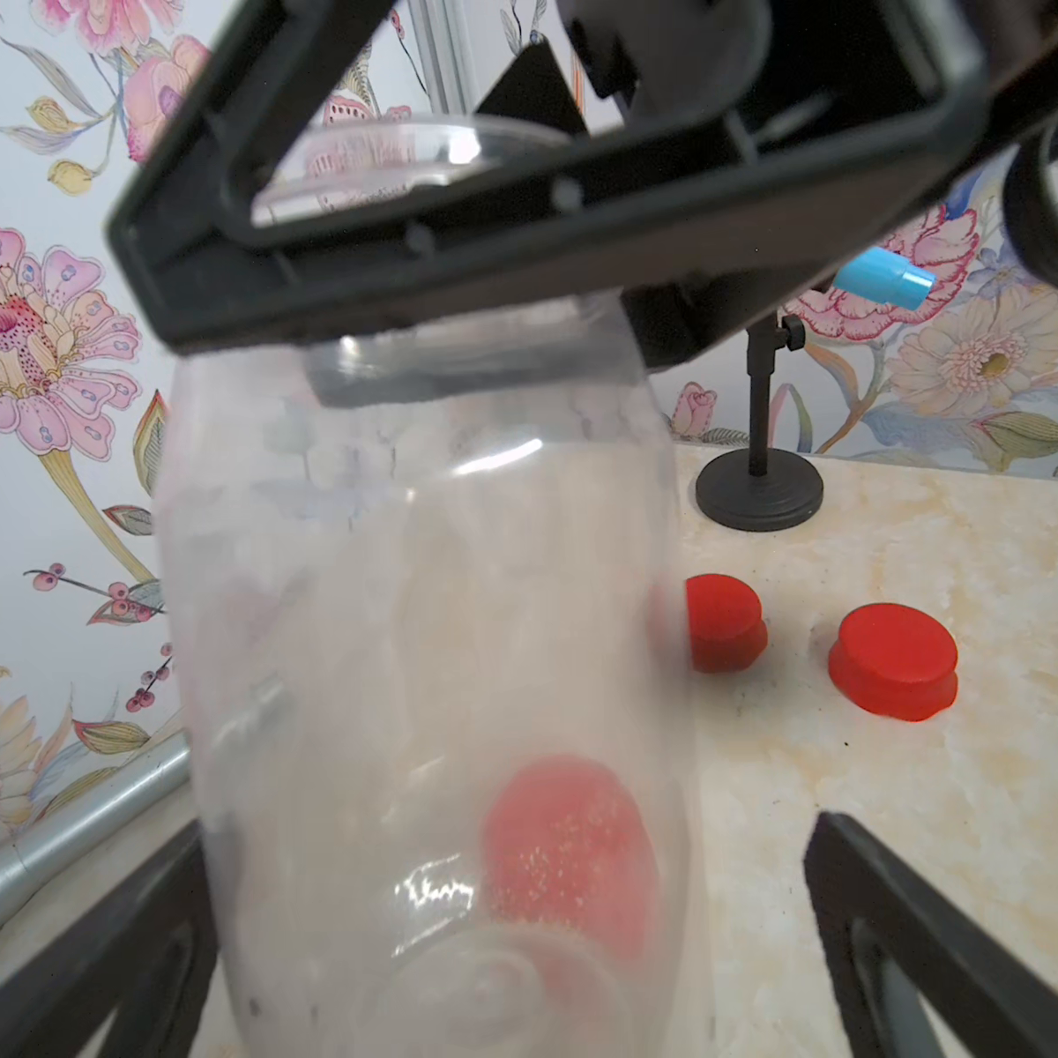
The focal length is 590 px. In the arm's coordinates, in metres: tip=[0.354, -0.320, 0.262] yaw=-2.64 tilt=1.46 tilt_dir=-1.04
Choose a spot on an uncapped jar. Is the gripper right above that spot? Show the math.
Uncapped jar: pixel (418, 597)
Going straight down, the gripper lands: below the image
Offset right in the image ≈ -0.008 m
Offset up in the image ≈ 0.013 m
Image right, in the arm's axes = (cos(yaw), sin(yaw)) = (cos(-2.64), sin(-2.64)) = (-0.877, -0.481)
Image up, in the arm's axes = (-sin(yaw), cos(yaw)) = (0.481, -0.877)
Move = offset right × image right + offset up × image up = -0.008 × (-0.877, -0.481) + 0.013 × (0.481, -0.877) = (0.013, -0.008) m
Target = tip + move = (0.354, -0.320) + (0.013, -0.008) = (0.367, -0.328) m
Distance to move = √(0.013² + (-0.008)²) = 0.015 m
Lined up (within 0.02 m)? 0.015 < 0.02, so yes
